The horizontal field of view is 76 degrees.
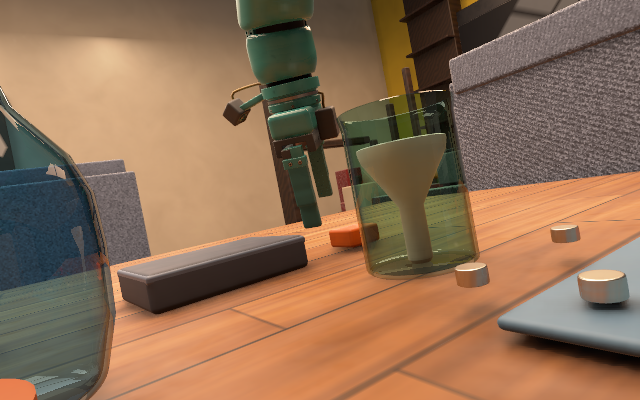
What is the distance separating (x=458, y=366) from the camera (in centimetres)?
15.6

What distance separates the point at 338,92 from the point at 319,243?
3823 millimetres

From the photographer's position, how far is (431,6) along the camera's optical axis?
3.71 m

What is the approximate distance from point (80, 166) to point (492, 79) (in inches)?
61.41

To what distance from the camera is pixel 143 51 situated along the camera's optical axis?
3.20 metres

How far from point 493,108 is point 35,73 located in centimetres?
301.5

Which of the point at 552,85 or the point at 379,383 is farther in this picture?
the point at 552,85

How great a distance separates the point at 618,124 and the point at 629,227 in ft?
2.17

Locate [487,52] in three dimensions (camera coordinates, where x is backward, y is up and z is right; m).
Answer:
(-1.048, 0.377, 0.428)

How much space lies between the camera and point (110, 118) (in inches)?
119.23

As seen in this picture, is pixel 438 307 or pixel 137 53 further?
pixel 137 53

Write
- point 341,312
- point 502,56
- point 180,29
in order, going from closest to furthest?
point 341,312 < point 502,56 < point 180,29

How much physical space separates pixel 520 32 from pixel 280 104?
78.1 cm

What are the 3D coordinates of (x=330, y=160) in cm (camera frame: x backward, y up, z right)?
(-410.4, 39.6, 10.5)

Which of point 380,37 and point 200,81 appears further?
point 380,37

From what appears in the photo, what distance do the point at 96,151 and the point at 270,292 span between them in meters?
3.08

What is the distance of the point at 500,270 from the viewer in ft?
0.91

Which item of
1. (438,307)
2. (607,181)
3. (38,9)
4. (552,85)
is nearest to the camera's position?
(438,307)

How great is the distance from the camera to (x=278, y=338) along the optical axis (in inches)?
8.89

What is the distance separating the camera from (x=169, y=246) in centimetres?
318.1

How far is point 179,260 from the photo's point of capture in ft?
1.29

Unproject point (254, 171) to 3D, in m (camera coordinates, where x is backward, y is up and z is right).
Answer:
(-3.634, 0.253, -0.581)

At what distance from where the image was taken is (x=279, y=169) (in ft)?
7.42
